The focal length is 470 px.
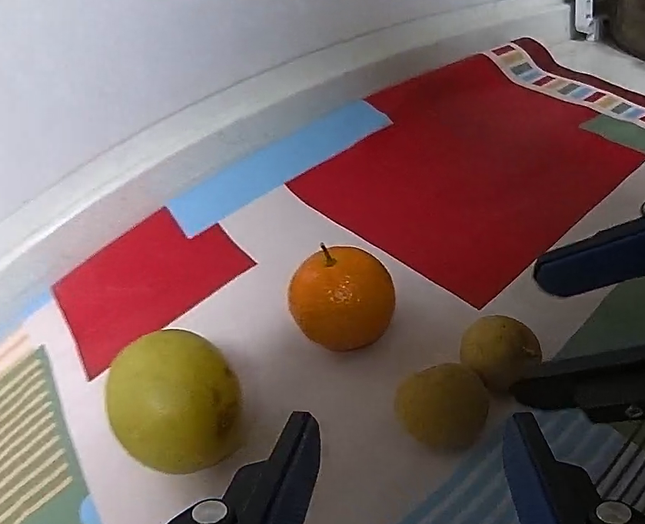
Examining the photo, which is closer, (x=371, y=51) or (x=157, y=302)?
(x=157, y=302)

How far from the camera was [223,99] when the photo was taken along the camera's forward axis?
0.30 metres

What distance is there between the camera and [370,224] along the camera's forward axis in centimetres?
24.4

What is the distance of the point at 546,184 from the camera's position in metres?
0.24

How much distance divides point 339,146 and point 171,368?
0.661ft

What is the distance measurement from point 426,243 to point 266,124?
0.491 ft

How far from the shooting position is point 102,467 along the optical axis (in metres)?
0.17

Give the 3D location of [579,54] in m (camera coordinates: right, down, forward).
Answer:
(0.259, -0.229, 0.413)

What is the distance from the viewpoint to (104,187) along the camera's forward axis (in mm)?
268

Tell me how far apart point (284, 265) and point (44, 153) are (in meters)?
0.17

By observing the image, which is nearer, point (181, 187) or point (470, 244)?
point (470, 244)

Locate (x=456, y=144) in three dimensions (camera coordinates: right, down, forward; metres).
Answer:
(0.082, -0.075, 0.284)

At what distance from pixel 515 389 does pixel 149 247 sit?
21.5 centimetres

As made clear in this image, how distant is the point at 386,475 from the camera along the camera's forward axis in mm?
140

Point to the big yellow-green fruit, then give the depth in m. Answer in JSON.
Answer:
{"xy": [173, 401], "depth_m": 0.138}

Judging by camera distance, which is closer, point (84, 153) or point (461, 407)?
point (461, 407)

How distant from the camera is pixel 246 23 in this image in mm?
285

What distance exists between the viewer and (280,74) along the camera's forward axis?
0.32 m
